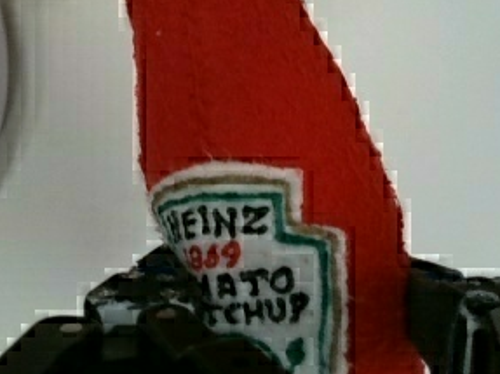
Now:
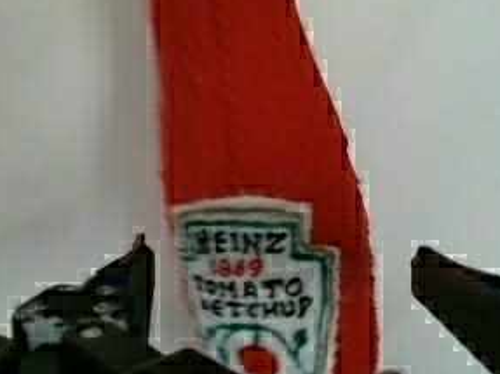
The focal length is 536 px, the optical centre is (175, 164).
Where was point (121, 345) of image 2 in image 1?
on the gripper
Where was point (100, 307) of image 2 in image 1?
on the gripper
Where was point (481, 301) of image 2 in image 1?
on the gripper
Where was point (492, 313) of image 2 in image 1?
on the gripper
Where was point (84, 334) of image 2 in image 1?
on the gripper
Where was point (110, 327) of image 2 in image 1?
on the gripper
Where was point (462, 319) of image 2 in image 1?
on the gripper
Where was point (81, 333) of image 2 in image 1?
on the gripper
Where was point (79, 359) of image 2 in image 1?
on the gripper
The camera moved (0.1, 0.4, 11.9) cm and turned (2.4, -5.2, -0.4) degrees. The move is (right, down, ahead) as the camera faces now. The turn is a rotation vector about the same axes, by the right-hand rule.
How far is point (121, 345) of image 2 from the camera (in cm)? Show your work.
Same point in image 1: it moves with the camera, so can't triangulate
Depth by eye ≈ 9.8 cm
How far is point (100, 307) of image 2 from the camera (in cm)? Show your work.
Same point in image 1: it moves with the camera, so can't triangulate
Depth by eye ≈ 11.5 cm
